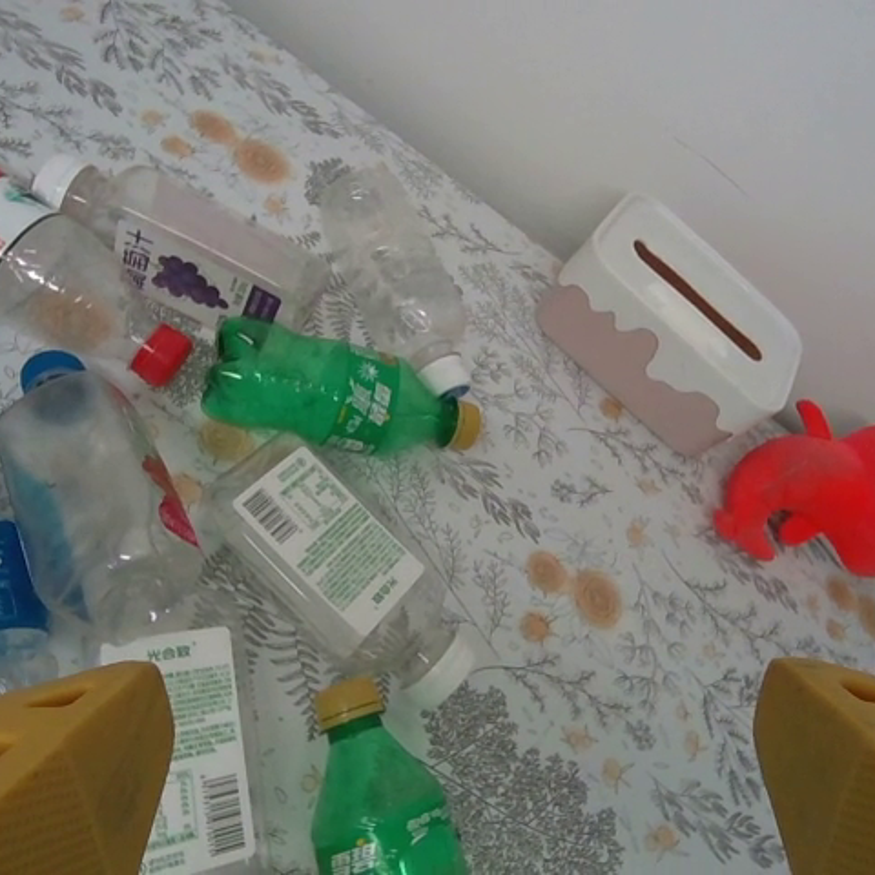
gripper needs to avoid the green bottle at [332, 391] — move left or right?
right
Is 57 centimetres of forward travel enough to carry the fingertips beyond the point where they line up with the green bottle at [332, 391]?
yes
